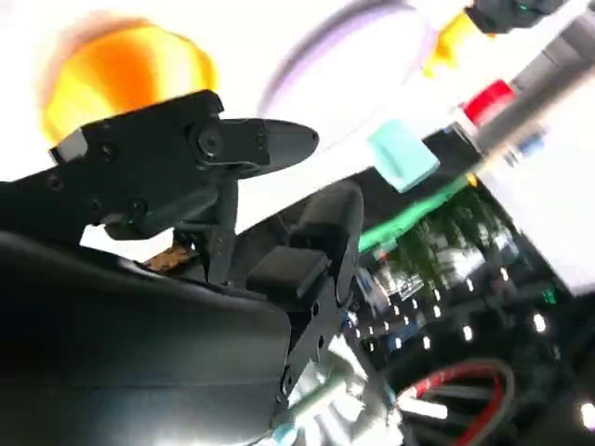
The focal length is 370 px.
- How much distance lies between the teal mug at (402, 153) and the spot at (165, 22), point to point in inches? Number only.
= 16.5
- Can you tell if the teal mug at (402, 153) is more than 30 inches away from the camera?
= No
- How far away from the viewer does the spot at (459, 177) sit in inches? Number only.
= 43.7
- What depth would a depth sensor at the camera report for the spot at (240, 32) in inches? Number only.
= 8.7
- Determine the distance from the spot at (58, 63) to the spot at (522, 154). (in inches) Number only.
= 90.5
- Answer this for the image: the spot at (522, 154) closer to the camera than the spot at (165, 22)?
= No
- Please determine whether the spot at (577, 67) is closer to the camera than the spot at (542, 201).
= Yes
